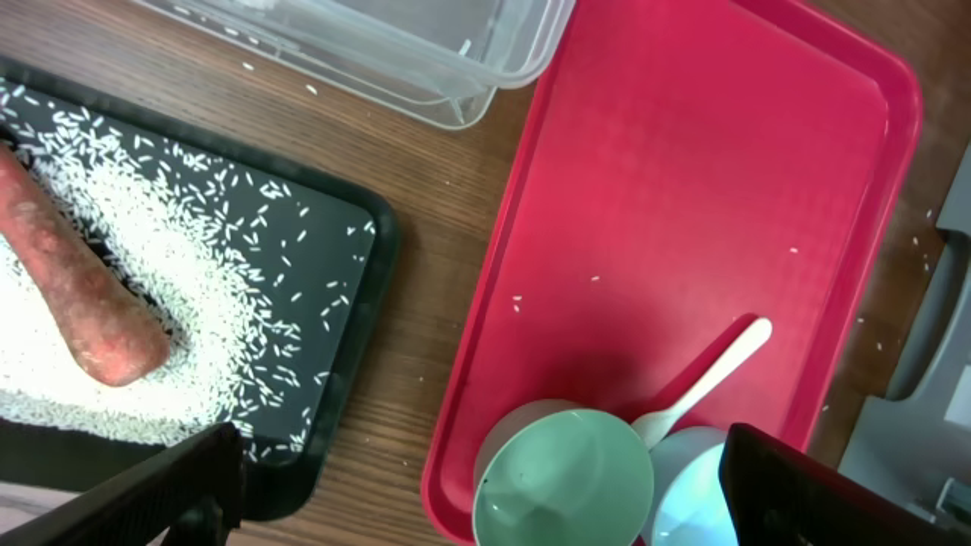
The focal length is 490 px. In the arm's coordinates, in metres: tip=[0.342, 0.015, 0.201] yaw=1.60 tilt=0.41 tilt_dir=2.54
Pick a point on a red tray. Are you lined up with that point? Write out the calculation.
Red tray: pixel (719, 138)
Spot straight below the gripper: (397, 286)
Offset right in the image ≈ 0.223 m
Offset up in the image ≈ 0.099 m
Image right, in the arm's axes = (cos(yaw), sin(yaw)) = (cos(1.60), sin(1.60)) = (-0.029, 1.000)
Image up, in the arm's axes = (-sin(yaw), cos(yaw)) = (-1.000, -0.029)
Move = offset right · image right + offset up · image up = 0.223 · (-0.029, 1.000) + 0.099 · (-1.000, -0.029) = (-0.105, 0.220) m
Goal = tip + move = (0.342, 0.015) + (-0.105, 0.220) = (0.237, 0.235) m
Distance to move = √((-0.105)² + 0.220²) = 0.244 m
Lined up (within 0.02 m)? 0.244 ≥ 0.02, so no
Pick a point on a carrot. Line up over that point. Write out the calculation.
Carrot: pixel (113, 332)
Spot straight below the gripper: (397, 286)
Offset right in the image ≈ -0.136 m
Offset up in the image ≈ -0.012 m
Image right, in the arm's axes = (cos(yaw), sin(yaw)) = (cos(1.60), sin(1.60)) = (-0.029, 1.000)
Image up, in the arm's axes = (-sin(yaw), cos(yaw)) = (-1.000, -0.029)
Move = offset right · image right + offset up · image up = -0.136 · (-0.029, 1.000) + (-0.012) · (-1.000, -0.029) = (0.016, -0.136) m
Goal = tip + move = (0.342, 0.015) + (0.016, -0.136) = (0.358, -0.121) m
Distance to move = √(0.016² + (-0.136)²) = 0.137 m
Lined up before moving (within 0.02 m)? 0.137 ≥ 0.02, so no
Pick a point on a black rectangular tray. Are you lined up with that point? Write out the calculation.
Black rectangular tray: pixel (58, 460)
Spot straight below the gripper: (397, 286)
Offset right in the image ≈ -0.174 m
Offset up in the image ≈ -0.082 m
Image right, in the arm's axes = (cos(yaw), sin(yaw)) = (cos(1.60), sin(1.60)) = (-0.029, 1.000)
Image up, in the arm's axes = (-sin(yaw), cos(yaw)) = (-1.000, -0.029)
Move = offset right · image right + offset up · image up = -0.174 · (-0.029, 1.000) + (-0.082) · (-1.000, -0.029) = (0.087, -0.172) m
Goal = tip + move = (0.342, 0.015) + (0.087, -0.172) = (0.429, -0.157) m
Distance to move = √(0.087² + (-0.172)²) = 0.193 m
Lined up (within 0.02 m)? 0.193 ≥ 0.02, so no
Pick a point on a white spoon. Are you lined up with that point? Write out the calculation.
White spoon: pixel (653, 425)
Spot straight below the gripper: (397, 286)
Offset right in the image ≈ 0.179 m
Offset up in the image ≈ -0.105 m
Image right, in the arm's axes = (cos(yaw), sin(yaw)) = (cos(1.60), sin(1.60)) = (-0.029, 1.000)
Image up, in the arm's axes = (-sin(yaw), cos(yaw)) = (-1.000, -0.029)
Move = offset right · image right + offset up · image up = 0.179 · (-0.029, 1.000) + (-0.105) · (-1.000, -0.029) = (0.100, 0.182) m
Goal = tip + move = (0.342, 0.015) + (0.100, 0.182) = (0.442, 0.197) m
Distance to move = √(0.100² + 0.182²) = 0.208 m
Lined up (within 0.02 m)? 0.208 ≥ 0.02, so no
